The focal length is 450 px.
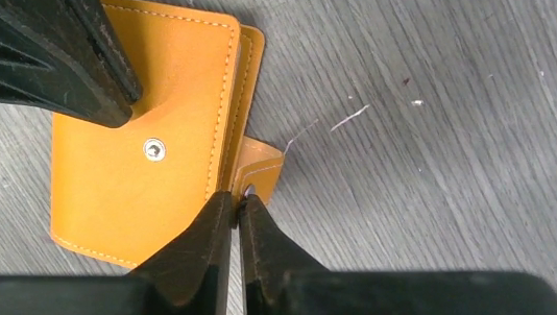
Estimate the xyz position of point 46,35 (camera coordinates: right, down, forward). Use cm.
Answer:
(-5.5, -2.9, 10.1)

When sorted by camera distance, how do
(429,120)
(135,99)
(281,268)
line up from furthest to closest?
(429,120) → (135,99) → (281,268)

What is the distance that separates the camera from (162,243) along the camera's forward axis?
0.17m

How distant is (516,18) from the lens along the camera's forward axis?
0.16 meters

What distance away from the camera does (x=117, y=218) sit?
17.3 centimetres

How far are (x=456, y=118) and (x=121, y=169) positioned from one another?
12.5cm

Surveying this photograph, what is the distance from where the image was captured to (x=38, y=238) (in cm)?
21.0

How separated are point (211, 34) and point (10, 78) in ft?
0.20

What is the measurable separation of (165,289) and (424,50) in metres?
0.13

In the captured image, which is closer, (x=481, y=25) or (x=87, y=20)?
(x=87, y=20)

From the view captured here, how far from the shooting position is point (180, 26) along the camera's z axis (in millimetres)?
145

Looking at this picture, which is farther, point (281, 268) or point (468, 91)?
point (468, 91)

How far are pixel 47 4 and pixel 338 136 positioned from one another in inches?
4.42

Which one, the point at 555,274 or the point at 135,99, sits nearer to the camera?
the point at 135,99

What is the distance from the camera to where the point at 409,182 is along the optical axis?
18.0cm

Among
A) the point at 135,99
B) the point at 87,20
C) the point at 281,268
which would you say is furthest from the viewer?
the point at 135,99

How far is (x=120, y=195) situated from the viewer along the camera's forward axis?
0.17 m

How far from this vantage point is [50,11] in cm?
10.1

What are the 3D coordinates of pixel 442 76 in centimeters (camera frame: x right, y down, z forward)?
(5.8, -2.9, 16.5)

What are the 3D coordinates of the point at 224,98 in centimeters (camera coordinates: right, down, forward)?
(-1.8, -2.0, 15.1)

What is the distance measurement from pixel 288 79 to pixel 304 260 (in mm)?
95

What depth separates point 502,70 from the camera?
6.40 inches
